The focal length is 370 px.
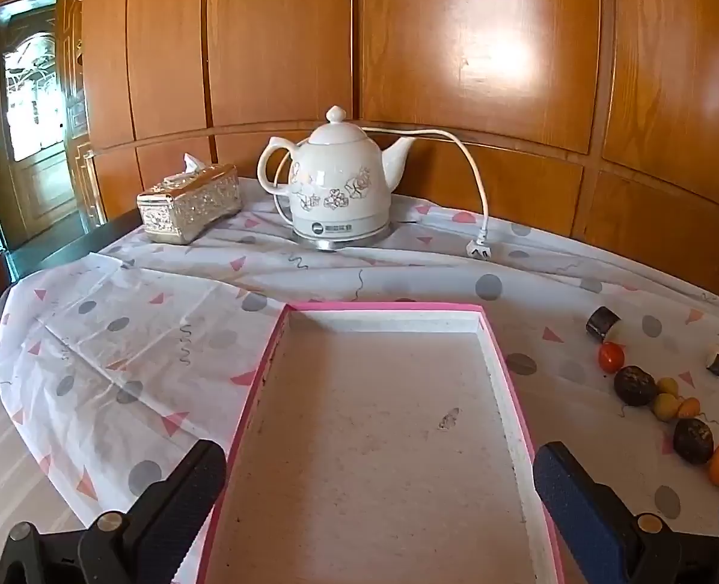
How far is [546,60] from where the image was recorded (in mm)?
400

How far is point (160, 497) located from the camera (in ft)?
0.22

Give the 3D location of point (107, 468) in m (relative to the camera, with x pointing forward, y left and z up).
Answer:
(0.219, 0.205, -0.133)

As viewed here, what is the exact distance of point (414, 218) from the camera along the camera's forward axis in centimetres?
58.7

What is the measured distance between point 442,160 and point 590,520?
565 mm

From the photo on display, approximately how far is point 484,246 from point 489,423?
27.3cm

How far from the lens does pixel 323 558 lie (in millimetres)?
170

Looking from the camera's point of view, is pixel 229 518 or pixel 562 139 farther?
pixel 562 139

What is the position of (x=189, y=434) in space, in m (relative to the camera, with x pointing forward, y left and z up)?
(0.251, 0.135, -0.107)

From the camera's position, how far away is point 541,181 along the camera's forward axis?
493mm

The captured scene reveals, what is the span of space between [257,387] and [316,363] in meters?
0.07

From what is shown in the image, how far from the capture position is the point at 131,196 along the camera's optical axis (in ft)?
3.45

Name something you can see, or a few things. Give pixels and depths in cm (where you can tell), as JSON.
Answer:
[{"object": "pink-rimmed tray", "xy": [514, 390]}, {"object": "table", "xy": [142, 336], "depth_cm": 36.6}]

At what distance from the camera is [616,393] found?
0.900 ft

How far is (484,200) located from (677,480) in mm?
380

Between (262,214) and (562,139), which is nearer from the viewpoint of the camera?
(562,139)

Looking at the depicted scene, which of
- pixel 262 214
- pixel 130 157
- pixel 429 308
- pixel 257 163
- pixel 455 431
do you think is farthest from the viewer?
pixel 130 157

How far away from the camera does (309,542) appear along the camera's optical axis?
17.9 cm
